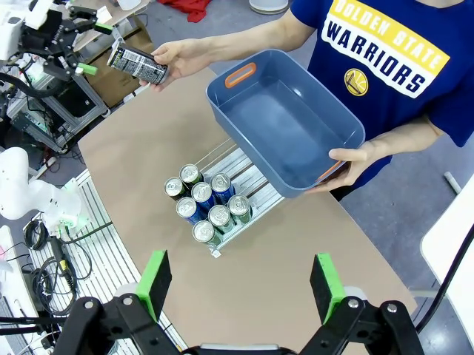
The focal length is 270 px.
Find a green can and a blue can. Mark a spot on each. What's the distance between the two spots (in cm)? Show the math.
Green can: pixel (239, 205), depth ≈ 63.0 cm
Blue can: pixel (221, 184), depth ≈ 65.2 cm
Gap across the image ≈ 6.7 cm
Depth gap = 65.2 − 63.0 = 2.2 cm
Straight-line distance = √(gap across the image² + depth gap²) = √(6.7² + 2.2²) = 7.1 cm
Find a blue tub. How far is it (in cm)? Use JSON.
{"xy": [285, 120], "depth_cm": 57.0}
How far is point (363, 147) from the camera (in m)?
0.46
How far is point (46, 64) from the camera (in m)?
0.34
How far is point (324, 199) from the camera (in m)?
0.75
